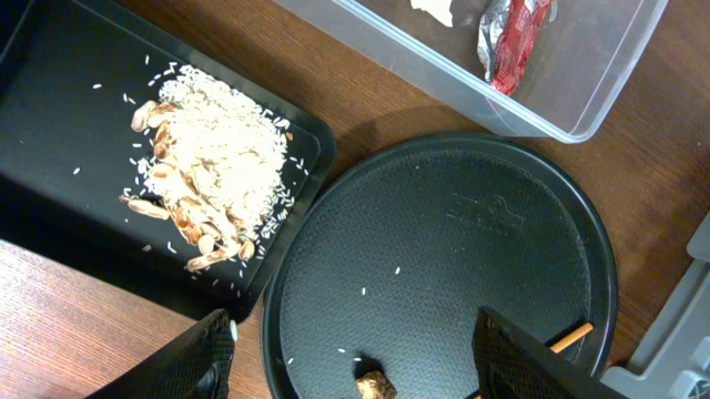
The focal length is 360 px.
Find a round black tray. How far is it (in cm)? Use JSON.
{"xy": [455, 226], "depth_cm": 35.4}
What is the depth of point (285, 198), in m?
0.321
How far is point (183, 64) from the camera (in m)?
0.297
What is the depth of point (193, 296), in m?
0.310
